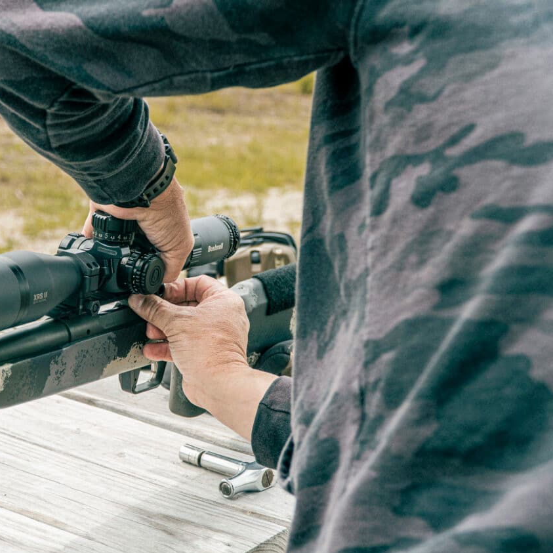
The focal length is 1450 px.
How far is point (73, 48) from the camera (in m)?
0.951
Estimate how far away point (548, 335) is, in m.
0.851
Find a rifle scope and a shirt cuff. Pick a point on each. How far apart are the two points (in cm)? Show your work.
Rifle scope: pixel (46, 279), depth ≈ 119.4 cm
Shirt cuff: pixel (272, 423), depth ≈ 119.7 cm
Difference across the image ≈ 22.1 cm
Depth difference = 119.7 - 119.4 = 0.3 cm
Straight-line distance = √(difference across the image² + depth difference²) = √(22.1² + 0.3²) = 22.1 cm
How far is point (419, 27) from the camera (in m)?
0.863
